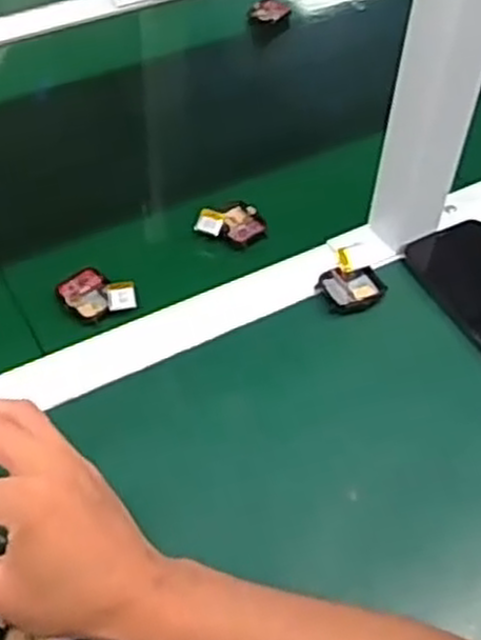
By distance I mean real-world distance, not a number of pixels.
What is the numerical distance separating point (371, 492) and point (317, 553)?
1.97 inches

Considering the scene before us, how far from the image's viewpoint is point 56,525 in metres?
0.39

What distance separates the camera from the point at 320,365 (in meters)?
0.55

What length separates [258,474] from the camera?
0.52 m

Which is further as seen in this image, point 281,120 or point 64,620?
point 281,120

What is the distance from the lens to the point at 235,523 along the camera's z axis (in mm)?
500

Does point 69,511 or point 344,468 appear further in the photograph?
point 344,468

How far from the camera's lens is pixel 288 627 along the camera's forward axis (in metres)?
0.40

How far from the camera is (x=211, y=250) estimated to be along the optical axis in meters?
0.65

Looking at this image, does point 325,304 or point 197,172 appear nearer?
point 325,304

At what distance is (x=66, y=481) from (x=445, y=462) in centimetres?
24.1

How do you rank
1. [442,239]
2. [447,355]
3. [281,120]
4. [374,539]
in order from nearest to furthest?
[374,539]
[447,355]
[442,239]
[281,120]

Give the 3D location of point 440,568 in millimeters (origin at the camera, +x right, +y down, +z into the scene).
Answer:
(114, 141, 476)

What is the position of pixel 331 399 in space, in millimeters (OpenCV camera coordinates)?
(59, 51, 538)

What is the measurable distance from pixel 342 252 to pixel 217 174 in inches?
16.88

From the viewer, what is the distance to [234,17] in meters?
0.83

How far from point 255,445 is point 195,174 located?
563mm

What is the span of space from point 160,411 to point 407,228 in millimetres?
233

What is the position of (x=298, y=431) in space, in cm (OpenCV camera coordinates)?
(3.7, 7.0, 52.6)

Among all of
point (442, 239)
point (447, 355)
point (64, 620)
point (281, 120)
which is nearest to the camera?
point (64, 620)

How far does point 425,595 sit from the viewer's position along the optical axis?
0.47 meters

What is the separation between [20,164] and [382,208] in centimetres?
63.7

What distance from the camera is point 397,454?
518 millimetres
